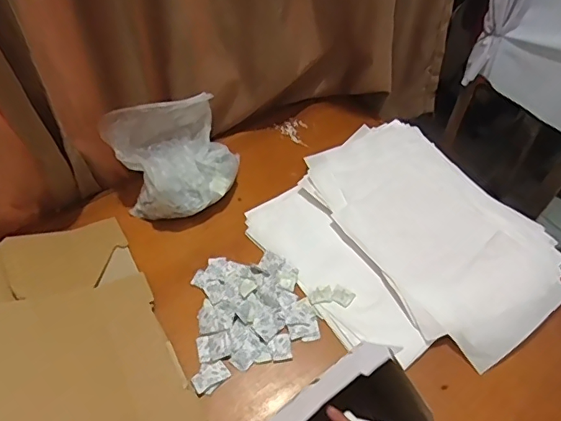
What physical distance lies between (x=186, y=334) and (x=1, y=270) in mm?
292

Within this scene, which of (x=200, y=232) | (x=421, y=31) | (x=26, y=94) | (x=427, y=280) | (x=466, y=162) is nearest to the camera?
(x=26, y=94)

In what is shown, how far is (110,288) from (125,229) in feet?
0.416

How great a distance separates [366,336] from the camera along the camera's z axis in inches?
29.45

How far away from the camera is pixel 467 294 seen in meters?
0.773

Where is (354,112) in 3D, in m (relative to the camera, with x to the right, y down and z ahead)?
(0.157, -0.210, 1.056)

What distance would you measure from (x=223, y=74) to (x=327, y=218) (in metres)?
0.328

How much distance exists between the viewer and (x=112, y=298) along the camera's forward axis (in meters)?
0.773

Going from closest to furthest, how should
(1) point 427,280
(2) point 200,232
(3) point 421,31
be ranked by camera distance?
(1) point 427,280, (2) point 200,232, (3) point 421,31

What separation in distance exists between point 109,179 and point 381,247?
0.511 m

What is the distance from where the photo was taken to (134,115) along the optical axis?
79.3cm

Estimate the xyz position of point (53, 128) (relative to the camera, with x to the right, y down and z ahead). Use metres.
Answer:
(-0.331, -0.120, 0.720)

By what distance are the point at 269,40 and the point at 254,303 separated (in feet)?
1.531

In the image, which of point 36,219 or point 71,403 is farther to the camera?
point 36,219

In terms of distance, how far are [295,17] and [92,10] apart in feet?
1.167

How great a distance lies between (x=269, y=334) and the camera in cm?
75.4

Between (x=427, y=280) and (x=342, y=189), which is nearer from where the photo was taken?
(x=427, y=280)

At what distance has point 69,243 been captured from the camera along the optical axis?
819mm

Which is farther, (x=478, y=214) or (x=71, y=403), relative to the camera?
(x=478, y=214)

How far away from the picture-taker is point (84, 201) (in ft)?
3.072

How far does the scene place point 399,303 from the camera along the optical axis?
2.533 ft

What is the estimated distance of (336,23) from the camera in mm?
928

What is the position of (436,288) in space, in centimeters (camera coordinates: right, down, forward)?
(24.5, 12.2, 77.6)
